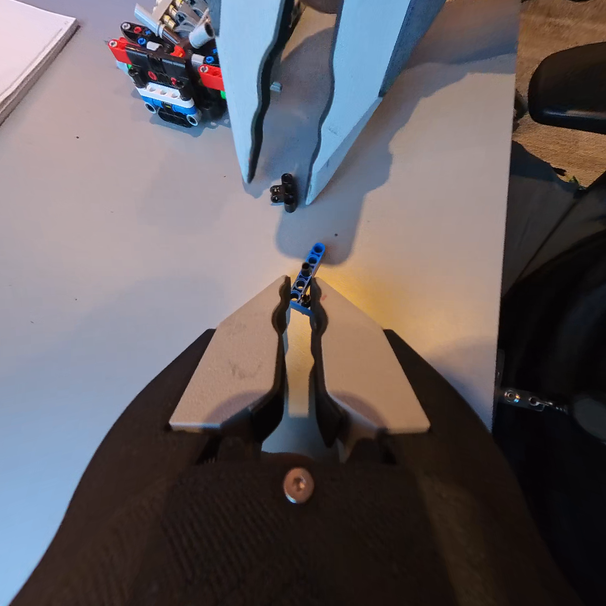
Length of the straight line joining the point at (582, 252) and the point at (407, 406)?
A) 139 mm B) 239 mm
B) 239 mm

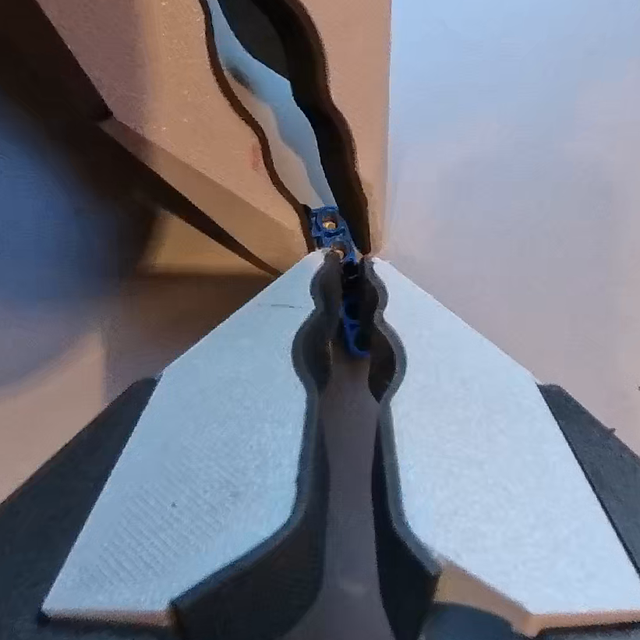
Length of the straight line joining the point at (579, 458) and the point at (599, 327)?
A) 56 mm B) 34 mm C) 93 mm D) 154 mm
C) 93 mm

